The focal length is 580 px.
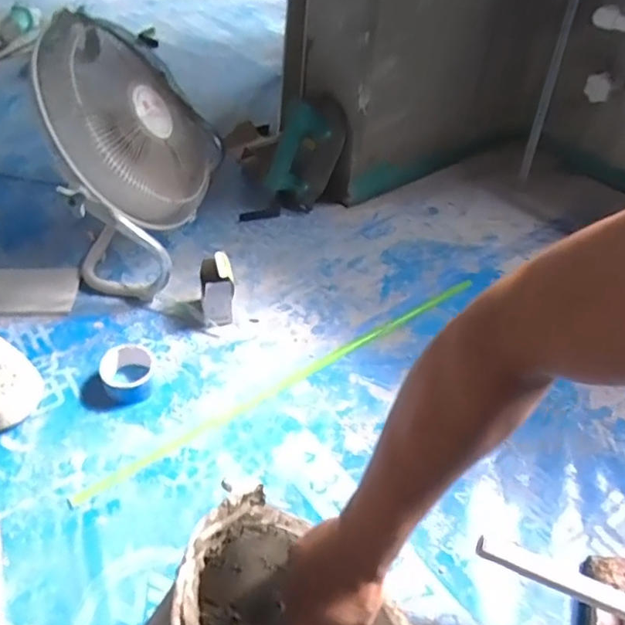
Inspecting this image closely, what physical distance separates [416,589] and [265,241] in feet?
2.331

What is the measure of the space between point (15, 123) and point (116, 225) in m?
0.833

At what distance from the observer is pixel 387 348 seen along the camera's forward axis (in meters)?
0.986

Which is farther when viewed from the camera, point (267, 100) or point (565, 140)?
point (267, 100)

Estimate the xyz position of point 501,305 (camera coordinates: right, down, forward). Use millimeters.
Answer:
(115, -4, 354)

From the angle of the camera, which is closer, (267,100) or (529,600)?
(529,600)

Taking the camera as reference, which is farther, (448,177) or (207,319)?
(448,177)

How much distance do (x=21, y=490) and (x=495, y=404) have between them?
0.680m

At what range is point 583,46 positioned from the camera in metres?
1.130

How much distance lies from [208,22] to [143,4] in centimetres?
21.8

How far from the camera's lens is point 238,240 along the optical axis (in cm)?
118.0

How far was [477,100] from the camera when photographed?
4.619 ft

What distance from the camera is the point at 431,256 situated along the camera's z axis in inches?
46.06

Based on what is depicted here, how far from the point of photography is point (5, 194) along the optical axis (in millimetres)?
1237

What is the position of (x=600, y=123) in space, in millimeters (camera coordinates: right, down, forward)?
(674, -441, 1354)

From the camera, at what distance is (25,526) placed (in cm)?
74.8

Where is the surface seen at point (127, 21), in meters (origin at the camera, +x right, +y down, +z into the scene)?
(-0.604, -0.953, 1.871)

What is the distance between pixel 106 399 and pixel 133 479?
0.492 ft

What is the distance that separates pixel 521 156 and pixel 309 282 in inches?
28.74

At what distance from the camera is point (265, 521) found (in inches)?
21.36

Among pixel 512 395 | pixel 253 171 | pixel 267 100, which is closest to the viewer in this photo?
pixel 512 395

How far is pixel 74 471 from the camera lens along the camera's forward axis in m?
0.806

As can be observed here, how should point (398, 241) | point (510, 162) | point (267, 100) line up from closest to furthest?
point (398, 241)
point (510, 162)
point (267, 100)
